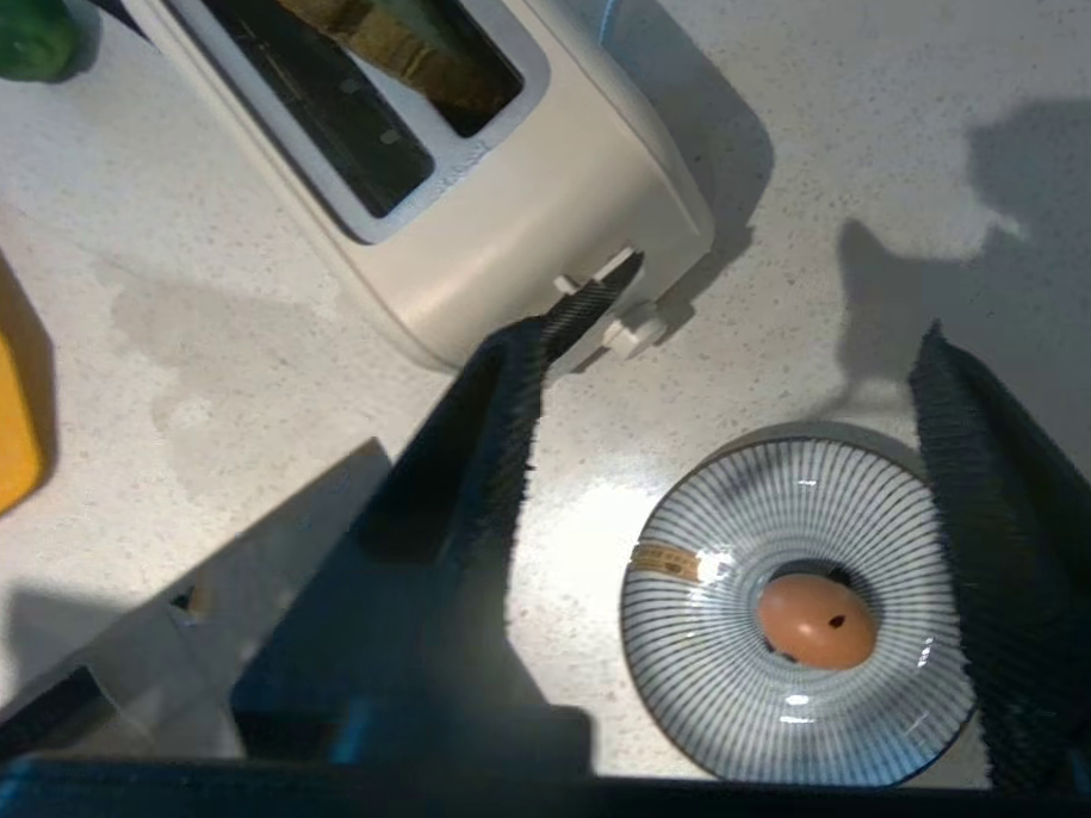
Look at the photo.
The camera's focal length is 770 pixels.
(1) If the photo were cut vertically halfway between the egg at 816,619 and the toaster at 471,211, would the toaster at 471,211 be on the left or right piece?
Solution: left
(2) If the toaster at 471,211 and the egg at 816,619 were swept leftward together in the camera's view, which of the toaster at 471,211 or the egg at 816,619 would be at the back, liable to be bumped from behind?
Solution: the egg
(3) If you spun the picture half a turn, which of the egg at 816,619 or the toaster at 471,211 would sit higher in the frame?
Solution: the egg
